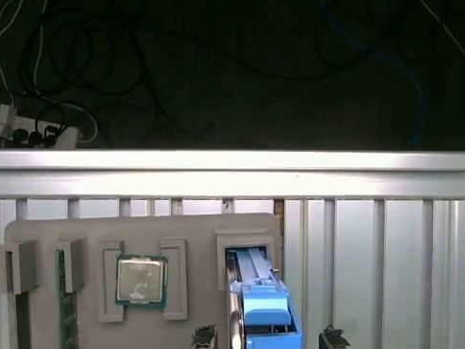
width of the processor chip located at (141,281)? Use meters.
0.035
Which is more close to camera, the grey tray located at (190,233) or the disk located at (263,330)?
disk
How far away does the processor chip located at (141,281) sit from the point where this was shot? Use meters.
0.272
How far apart are the slatted table located at (410,277) and the disk located at (263,330) in real space, point to point? Use meters.
0.201
